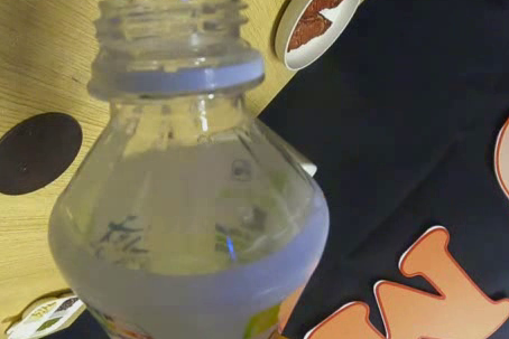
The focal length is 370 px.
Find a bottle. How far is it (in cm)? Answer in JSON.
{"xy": [190, 212], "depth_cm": 6.7}
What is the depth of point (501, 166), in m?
0.541
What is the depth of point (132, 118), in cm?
7.0
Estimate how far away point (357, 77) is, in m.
0.657
